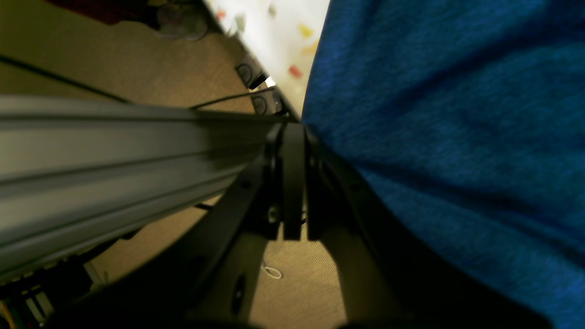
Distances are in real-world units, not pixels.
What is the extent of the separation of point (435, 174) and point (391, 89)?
0.048m

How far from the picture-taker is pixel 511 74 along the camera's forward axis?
0.115m

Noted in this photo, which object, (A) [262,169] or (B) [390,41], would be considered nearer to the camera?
(A) [262,169]

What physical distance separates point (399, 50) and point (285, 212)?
9.8 centimetres

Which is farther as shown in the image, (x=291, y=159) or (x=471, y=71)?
(x=471, y=71)

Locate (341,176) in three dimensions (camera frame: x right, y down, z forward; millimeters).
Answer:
(16, 4, 85)

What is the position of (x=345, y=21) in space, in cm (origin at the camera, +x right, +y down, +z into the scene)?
(2.7, -7.2, 13.4)

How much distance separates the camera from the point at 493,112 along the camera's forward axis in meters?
0.120

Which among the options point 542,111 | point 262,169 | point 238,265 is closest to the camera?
point 238,265

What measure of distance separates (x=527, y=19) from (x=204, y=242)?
0.498 feet

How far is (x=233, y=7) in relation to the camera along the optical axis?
15.4 centimetres

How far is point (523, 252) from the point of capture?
123 mm

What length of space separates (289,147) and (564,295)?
0.148 m

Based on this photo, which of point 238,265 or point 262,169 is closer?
point 238,265

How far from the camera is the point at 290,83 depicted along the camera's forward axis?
15.1 cm

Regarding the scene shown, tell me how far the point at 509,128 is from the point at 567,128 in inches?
0.82

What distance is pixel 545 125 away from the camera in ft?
0.371

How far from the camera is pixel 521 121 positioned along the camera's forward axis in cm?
11.6

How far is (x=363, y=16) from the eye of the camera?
0.132m

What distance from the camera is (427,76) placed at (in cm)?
12.7

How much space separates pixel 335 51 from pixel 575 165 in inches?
4.68

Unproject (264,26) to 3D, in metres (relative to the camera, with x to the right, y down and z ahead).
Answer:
(-0.016, -0.078, 0.151)

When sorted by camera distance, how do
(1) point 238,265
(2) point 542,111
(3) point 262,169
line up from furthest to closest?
(2) point 542,111, (3) point 262,169, (1) point 238,265
